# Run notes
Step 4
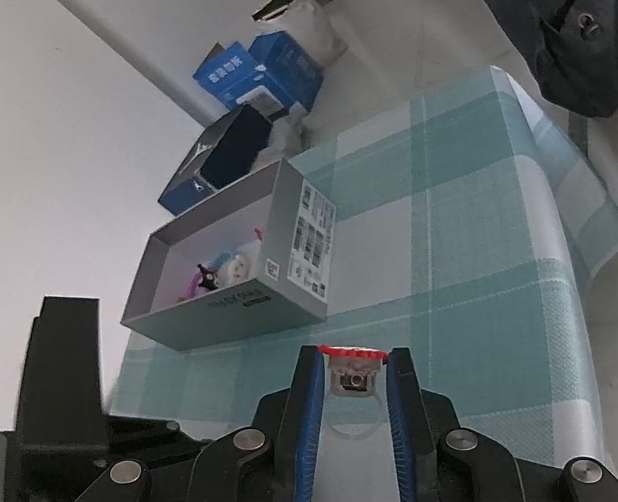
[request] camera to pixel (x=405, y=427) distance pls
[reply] 8.2 cm.
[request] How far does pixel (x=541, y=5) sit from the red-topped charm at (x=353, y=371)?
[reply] 37.7 cm.
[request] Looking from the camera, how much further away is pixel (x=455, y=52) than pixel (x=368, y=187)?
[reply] 77.8 cm.
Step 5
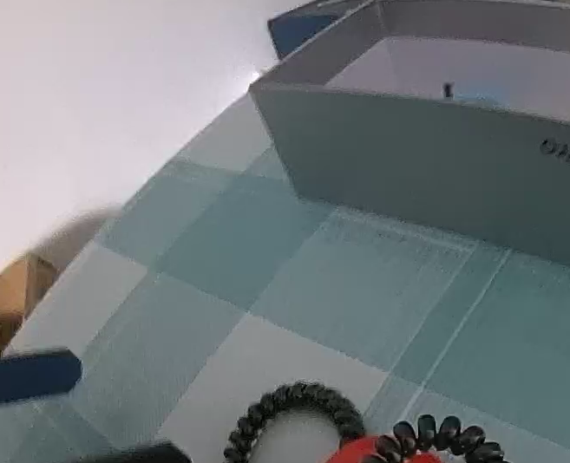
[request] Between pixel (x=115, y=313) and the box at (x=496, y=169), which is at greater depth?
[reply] Pixel (x=115, y=313).
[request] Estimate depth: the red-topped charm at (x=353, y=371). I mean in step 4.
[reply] 12.5 cm.
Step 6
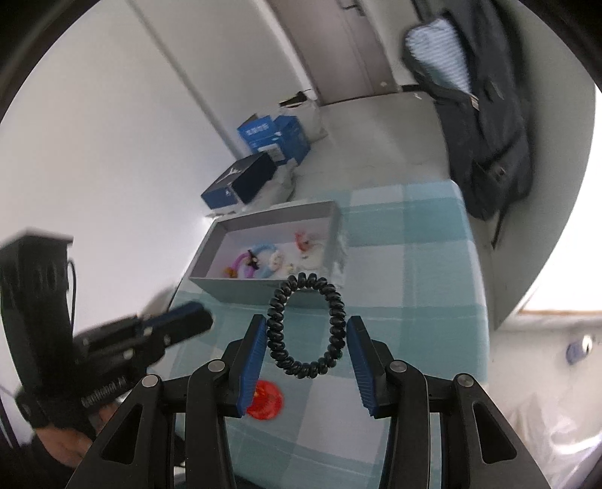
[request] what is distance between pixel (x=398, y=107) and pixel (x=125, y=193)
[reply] 189.5 cm.
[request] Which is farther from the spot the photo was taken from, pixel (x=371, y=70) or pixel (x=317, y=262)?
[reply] Pixel (x=371, y=70).
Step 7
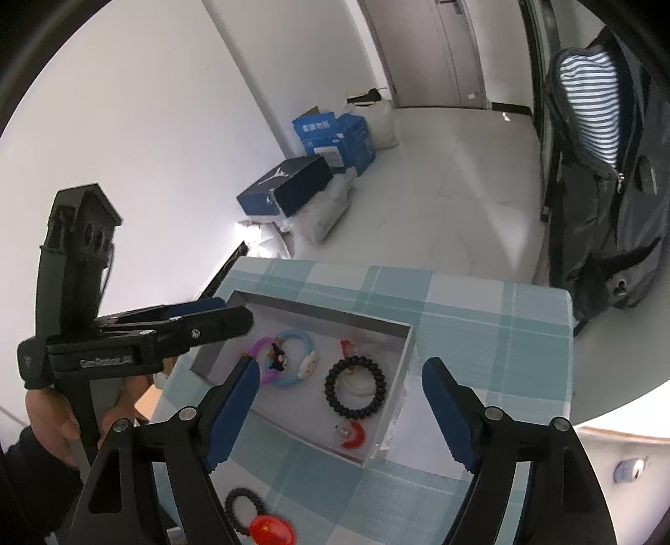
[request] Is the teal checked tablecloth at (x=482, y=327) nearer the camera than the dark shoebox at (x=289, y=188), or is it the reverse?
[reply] The teal checked tablecloth.
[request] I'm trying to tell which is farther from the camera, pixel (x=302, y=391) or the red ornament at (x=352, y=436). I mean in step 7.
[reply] Pixel (x=302, y=391).
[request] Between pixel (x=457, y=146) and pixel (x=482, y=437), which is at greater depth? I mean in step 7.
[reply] Pixel (x=457, y=146).
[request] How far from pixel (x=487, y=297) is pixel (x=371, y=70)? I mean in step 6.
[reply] 218.7 cm.
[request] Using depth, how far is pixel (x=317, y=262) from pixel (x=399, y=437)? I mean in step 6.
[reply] 23.4 cm.
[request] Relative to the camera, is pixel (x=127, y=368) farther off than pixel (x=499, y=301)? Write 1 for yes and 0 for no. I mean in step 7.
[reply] 0
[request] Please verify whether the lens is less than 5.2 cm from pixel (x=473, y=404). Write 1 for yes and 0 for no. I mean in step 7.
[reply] 0
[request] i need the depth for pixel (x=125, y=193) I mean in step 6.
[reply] 73.6 cm.
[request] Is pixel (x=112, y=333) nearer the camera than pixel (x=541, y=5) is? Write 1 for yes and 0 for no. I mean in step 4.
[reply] 0
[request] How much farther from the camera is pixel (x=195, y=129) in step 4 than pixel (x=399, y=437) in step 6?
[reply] 134.4 cm.
